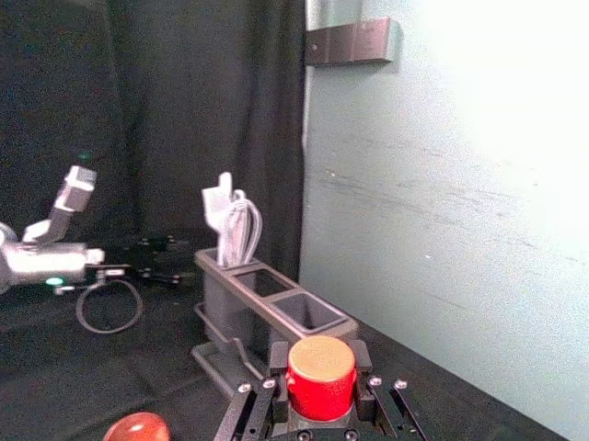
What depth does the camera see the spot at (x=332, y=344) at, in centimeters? ~14.2 cm
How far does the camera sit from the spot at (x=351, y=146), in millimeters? ~983 mm
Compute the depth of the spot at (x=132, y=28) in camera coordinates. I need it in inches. ~33.1 in
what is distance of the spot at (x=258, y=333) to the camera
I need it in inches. ~20.2 in
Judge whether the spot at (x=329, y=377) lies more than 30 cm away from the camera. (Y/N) N
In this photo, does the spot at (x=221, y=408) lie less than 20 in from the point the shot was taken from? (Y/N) Y
